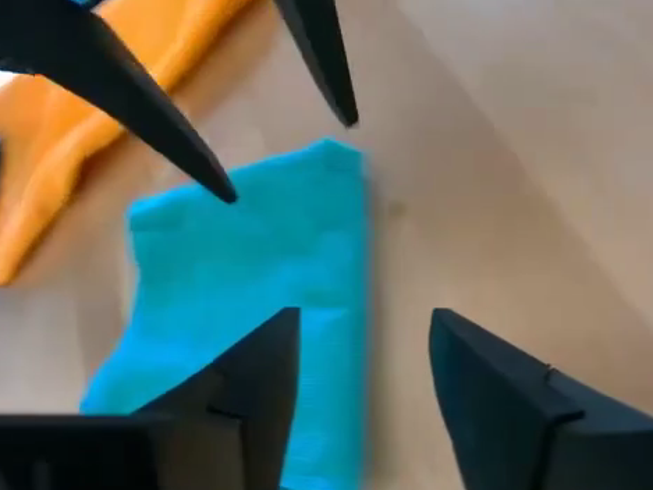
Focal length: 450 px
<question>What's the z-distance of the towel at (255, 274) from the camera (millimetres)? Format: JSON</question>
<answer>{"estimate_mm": 227}</answer>
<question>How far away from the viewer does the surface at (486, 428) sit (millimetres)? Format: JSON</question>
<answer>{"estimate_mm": 73}</answer>
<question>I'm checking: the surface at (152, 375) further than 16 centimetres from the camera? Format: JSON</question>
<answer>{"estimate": true}</answer>
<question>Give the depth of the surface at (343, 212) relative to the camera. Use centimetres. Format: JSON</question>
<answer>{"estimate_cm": 20.6}</answer>
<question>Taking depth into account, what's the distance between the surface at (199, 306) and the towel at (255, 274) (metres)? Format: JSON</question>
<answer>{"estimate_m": 0.040}</answer>
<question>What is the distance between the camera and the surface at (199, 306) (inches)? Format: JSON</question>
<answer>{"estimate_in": 9.5}</answer>
